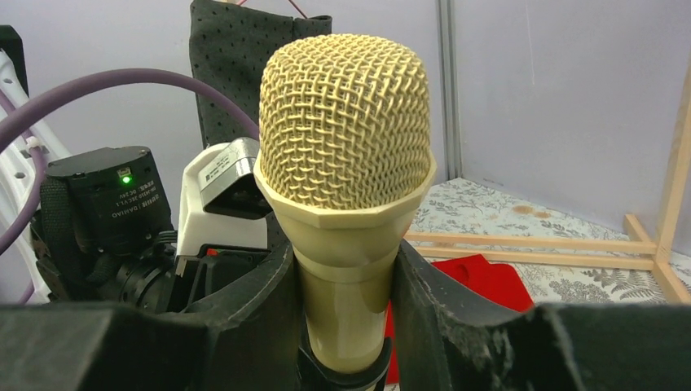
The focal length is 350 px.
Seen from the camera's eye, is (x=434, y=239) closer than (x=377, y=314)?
No

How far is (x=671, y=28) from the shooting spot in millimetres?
465

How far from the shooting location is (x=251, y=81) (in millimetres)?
462

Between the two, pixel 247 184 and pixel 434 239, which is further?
pixel 434 239

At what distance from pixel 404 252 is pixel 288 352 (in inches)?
1.87

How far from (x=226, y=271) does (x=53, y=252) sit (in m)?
0.127

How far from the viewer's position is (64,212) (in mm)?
199

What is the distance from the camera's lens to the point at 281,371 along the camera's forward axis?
96mm

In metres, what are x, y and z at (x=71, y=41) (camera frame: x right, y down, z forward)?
(-0.451, -0.256, 0.566)

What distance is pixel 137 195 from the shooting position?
0.208m

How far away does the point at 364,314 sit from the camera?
116 millimetres

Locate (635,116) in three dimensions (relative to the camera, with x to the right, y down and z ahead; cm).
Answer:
(43.6, -12.6, 53.1)

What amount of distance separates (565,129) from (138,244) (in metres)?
0.691

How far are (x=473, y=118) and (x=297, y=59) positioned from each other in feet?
2.732

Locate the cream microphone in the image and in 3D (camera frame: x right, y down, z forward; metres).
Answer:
(346, 122), at (0.000, -0.017, 0.079)

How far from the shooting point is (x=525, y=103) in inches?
27.46

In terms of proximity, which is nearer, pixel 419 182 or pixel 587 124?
pixel 419 182

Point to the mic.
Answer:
(346, 163)

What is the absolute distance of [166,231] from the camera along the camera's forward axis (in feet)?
0.751
